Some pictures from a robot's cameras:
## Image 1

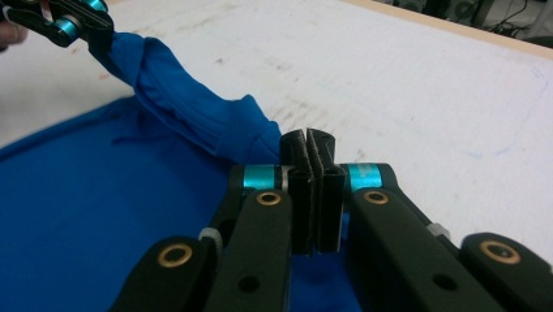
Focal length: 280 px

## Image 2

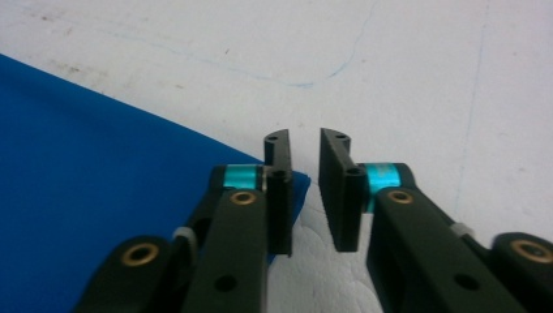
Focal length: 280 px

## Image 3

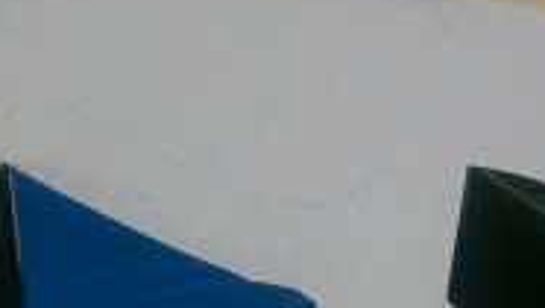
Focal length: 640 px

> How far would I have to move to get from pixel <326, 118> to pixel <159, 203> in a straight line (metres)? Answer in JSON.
{"value_m": 0.096}
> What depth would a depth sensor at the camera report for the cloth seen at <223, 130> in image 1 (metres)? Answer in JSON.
{"value_m": 0.181}
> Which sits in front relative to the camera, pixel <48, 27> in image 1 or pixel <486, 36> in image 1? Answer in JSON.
{"value": "pixel <48, 27> in image 1"}
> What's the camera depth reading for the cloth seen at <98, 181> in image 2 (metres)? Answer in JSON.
{"value_m": 0.137}
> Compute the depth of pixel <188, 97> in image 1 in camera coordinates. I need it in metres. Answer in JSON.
{"value_m": 0.190}
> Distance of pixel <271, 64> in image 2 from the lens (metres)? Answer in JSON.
{"value_m": 0.176}
